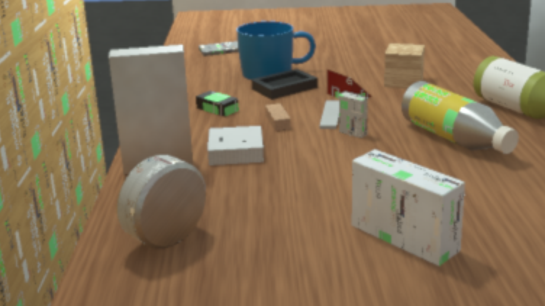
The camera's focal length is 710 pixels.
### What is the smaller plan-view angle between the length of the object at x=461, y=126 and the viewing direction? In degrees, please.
30 deg

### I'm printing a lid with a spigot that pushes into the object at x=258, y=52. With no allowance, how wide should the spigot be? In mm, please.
88 millimeters

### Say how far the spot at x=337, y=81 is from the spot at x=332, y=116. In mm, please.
89 millimeters

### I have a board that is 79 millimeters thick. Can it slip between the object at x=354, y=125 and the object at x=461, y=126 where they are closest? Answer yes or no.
no

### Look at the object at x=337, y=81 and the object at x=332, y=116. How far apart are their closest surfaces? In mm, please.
12 millimeters

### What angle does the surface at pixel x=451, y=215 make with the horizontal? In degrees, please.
90 deg

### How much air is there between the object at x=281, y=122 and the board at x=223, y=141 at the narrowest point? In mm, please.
30 millimeters

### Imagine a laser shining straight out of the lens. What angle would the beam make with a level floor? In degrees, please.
25 deg

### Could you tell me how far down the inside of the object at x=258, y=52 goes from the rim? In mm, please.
74 millimeters

